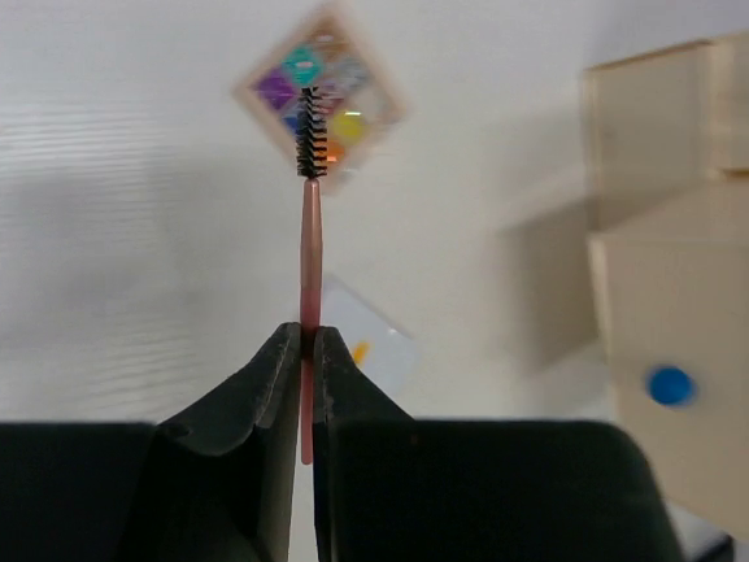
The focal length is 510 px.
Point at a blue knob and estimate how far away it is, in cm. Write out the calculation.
Location: (673, 384)
Edge pixels: (655, 402), (685, 371)
Size in the image = sqrt((685 - 655)^2 + (402 - 371)^2) = 43 px
True size: about 2.0 cm
Distance from the camera = focal length * true size / size in the image = 510 * 2.0 / 43 = 23.7 cm
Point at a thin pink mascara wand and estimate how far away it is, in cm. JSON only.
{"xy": [310, 257], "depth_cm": 13.4}
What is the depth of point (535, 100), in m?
0.33
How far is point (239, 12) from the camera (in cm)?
23.6
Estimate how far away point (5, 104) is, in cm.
19.8
